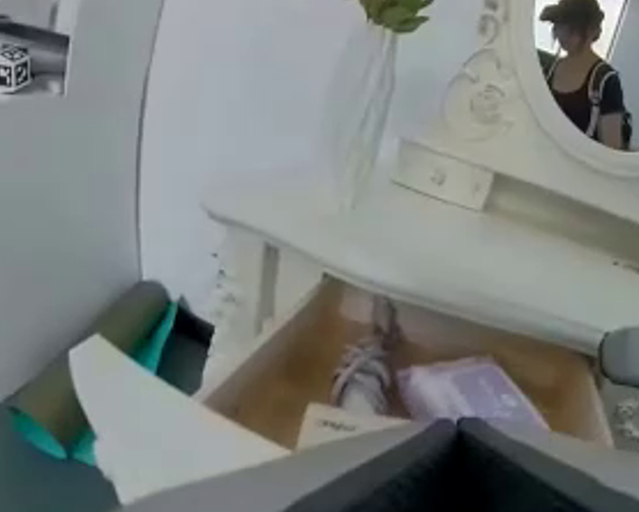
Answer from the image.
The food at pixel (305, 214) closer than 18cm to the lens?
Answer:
Food not visible
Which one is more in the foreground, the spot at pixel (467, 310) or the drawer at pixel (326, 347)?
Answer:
spot at pixel (467, 310)
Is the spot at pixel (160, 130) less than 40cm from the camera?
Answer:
No
